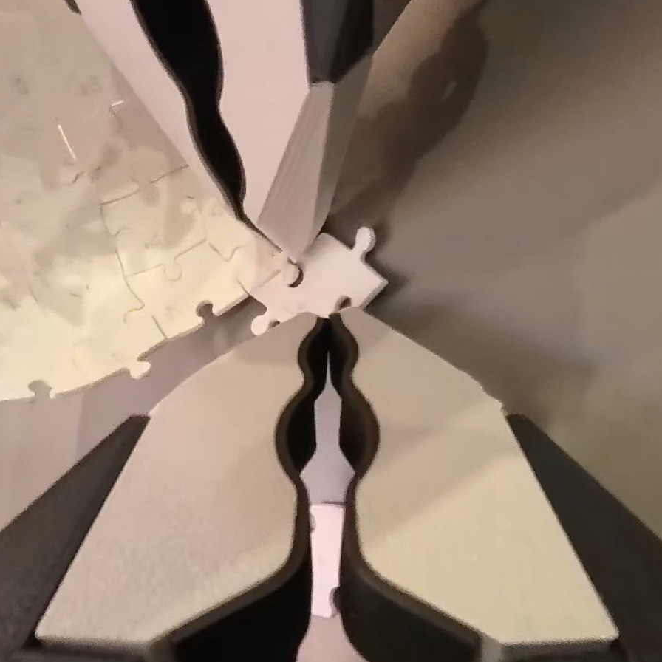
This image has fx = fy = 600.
The estimated depth of the surface at column 49, row 134 from the camera is 6.1 inches.
Of the surface at column 442, row 256 and the surface at column 456, row 400, the one with the larger depth is the surface at column 442, row 256.
The depth of the surface at column 117, row 416 is 7.8 inches.
The z-distance from the camera to the surface at column 657, row 116 is 4.5 inches.
Going straight from the surface at column 167, row 419 to the surface at column 49, row 134 covers 3.9 inches.
